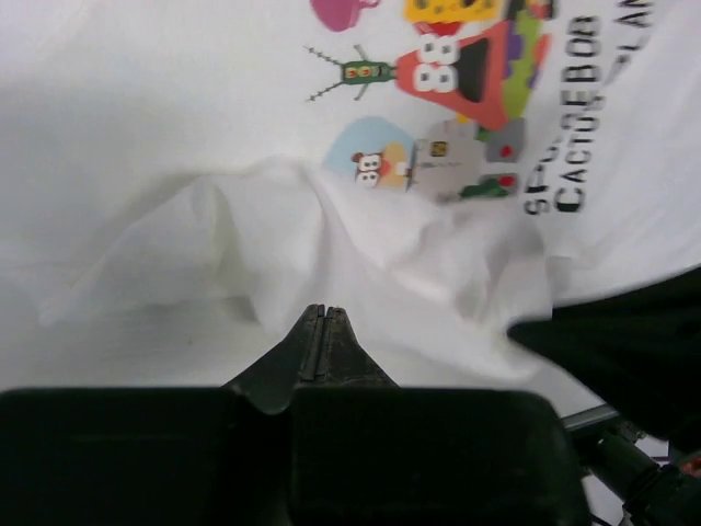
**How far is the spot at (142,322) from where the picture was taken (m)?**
Roughly 0.225 m.

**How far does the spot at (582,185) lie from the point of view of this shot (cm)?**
Roughly 32.5 cm.

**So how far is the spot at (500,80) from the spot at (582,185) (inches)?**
Roughly 4.9 in.

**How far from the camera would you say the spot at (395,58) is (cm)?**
Roughly 22.2 cm.

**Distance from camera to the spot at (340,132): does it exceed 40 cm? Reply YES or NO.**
NO.

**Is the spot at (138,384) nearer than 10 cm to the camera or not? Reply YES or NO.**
NO.

